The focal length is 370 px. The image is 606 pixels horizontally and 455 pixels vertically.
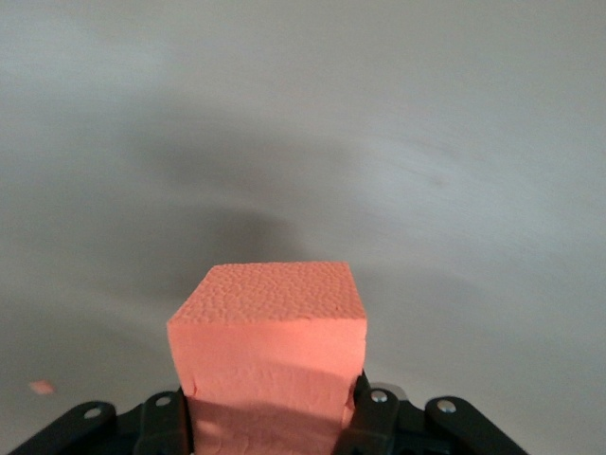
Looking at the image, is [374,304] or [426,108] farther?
[374,304]

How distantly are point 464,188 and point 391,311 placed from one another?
0.099m

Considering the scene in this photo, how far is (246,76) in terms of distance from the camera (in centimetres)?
24.2

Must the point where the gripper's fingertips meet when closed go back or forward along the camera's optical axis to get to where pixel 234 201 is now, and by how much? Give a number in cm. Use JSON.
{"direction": "forward", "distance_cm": 9.3}

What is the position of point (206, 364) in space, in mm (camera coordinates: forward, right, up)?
(106, -29, -39)

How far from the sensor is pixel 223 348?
104 mm

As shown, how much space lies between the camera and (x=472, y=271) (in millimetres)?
255

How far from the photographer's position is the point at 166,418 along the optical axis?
104mm

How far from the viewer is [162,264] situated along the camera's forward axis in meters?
0.268

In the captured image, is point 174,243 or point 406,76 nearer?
point 406,76

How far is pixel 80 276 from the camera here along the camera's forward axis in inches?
10.77

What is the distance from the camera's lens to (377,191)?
0.250 metres

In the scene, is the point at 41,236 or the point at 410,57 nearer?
the point at 410,57

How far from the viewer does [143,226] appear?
0.866 feet

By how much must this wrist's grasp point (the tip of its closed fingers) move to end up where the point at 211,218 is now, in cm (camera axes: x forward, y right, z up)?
(9.6, -5.6, 6.7)

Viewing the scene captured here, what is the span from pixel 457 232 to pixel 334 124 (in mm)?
112

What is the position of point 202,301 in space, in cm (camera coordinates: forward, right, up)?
(11.6, -3.3, -2.3)

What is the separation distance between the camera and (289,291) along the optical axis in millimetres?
123

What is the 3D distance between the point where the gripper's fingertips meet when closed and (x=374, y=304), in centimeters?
11.7

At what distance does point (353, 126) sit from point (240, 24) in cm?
9.9

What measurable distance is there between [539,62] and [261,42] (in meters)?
0.177

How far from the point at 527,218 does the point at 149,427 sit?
251mm

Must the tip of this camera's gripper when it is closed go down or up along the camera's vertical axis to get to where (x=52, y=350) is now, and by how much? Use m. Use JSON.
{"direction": "down", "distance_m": 0.036}

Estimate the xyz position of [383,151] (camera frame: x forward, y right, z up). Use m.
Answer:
(0.245, 0.052, 0.052)

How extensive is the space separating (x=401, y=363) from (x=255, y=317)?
199mm
